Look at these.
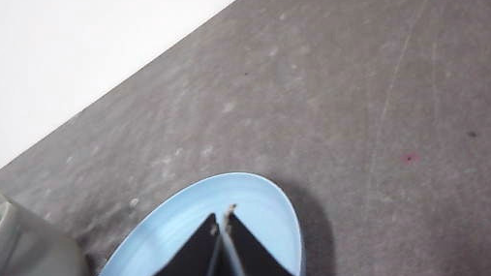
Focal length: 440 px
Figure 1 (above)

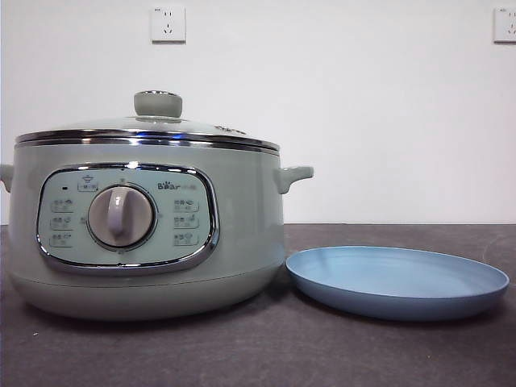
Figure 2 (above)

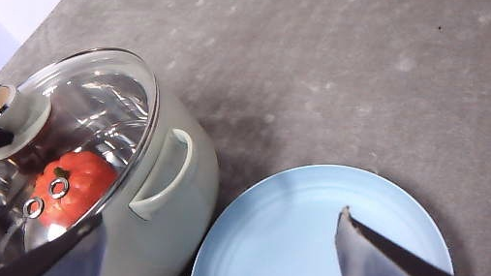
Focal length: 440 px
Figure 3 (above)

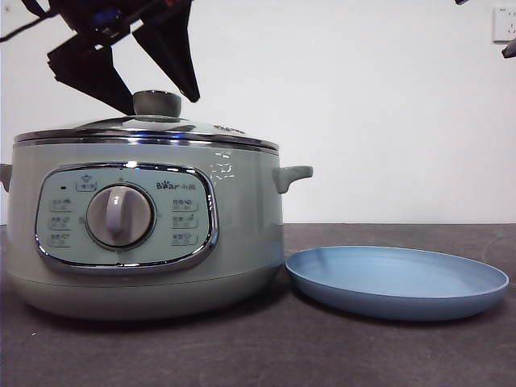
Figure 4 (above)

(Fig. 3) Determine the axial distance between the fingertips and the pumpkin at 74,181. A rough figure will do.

around 23 cm

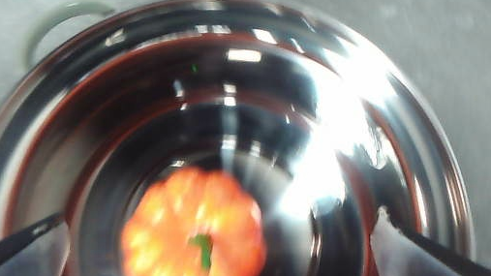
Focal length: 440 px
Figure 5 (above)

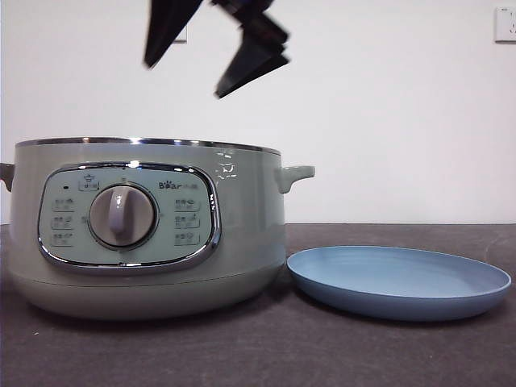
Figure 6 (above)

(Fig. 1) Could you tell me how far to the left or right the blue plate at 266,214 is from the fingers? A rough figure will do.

right by 3 cm

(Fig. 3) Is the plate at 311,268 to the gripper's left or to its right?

right

